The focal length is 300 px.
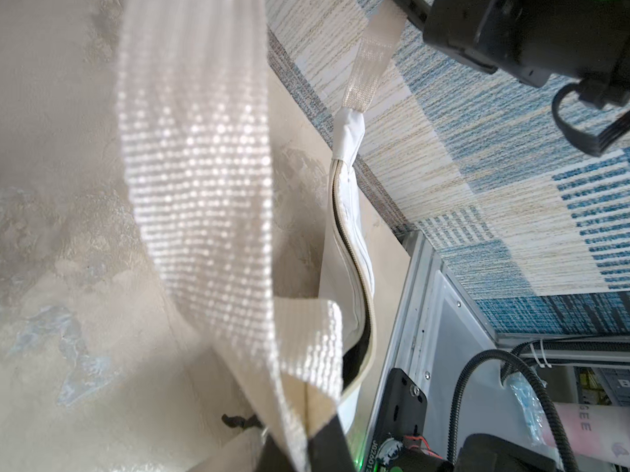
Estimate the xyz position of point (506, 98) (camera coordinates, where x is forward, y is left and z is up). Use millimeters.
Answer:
(323, -209, 141)

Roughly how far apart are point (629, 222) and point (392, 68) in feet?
1.063

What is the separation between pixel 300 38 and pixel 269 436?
1.369 ft

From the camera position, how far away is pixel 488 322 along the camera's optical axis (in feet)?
1.901

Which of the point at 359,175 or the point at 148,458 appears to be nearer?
the point at 148,458

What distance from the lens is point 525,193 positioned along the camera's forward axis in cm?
38.3

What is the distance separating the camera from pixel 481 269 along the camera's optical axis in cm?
50.1

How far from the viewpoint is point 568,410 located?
0.540m

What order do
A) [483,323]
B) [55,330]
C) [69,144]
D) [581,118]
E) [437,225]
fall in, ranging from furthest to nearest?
1. [483,323]
2. [437,225]
3. [581,118]
4. [69,144]
5. [55,330]

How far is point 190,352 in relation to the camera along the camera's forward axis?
0.223 metres

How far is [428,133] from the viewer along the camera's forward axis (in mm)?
388

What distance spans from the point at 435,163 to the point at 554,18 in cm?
29.9

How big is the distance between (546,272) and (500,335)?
188mm

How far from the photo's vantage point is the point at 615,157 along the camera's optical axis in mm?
317

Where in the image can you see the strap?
(196, 152)

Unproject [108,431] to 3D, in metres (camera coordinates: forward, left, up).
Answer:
(0.186, 0.125, -0.111)

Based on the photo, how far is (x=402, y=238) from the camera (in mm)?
515
